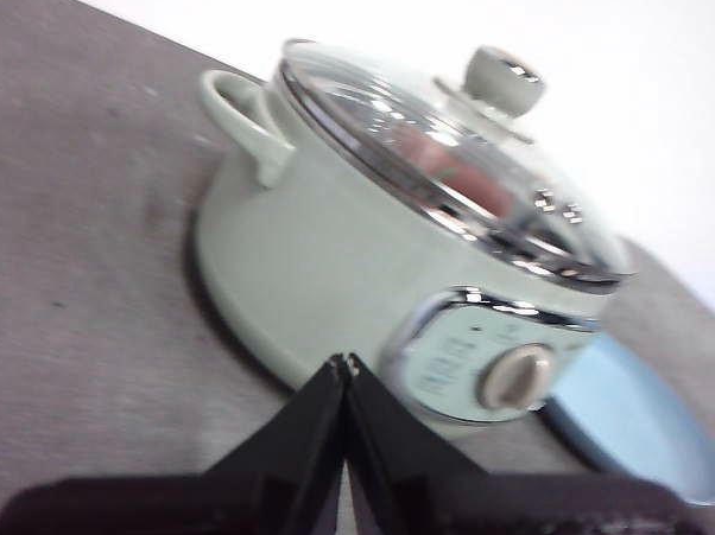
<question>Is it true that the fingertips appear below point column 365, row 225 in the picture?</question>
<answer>yes</answer>
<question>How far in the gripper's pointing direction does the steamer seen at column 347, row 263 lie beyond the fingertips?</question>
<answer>11.6 cm</answer>
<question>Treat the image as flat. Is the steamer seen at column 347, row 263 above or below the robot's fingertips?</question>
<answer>above</answer>
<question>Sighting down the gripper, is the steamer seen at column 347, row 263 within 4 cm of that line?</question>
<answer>yes</answer>
